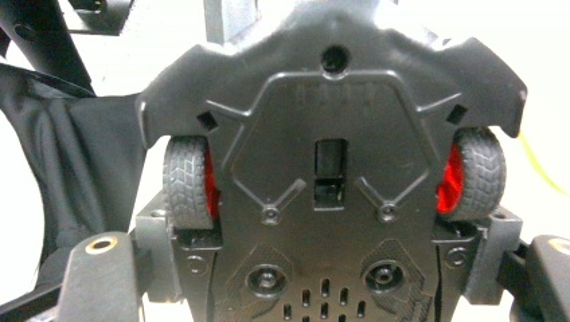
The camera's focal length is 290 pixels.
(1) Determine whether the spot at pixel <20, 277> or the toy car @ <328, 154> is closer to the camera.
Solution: the toy car @ <328, 154>
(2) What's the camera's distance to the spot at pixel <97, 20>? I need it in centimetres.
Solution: 113.5 cm or so.
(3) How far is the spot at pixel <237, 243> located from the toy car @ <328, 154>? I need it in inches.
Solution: The distance is about 1.0 in.
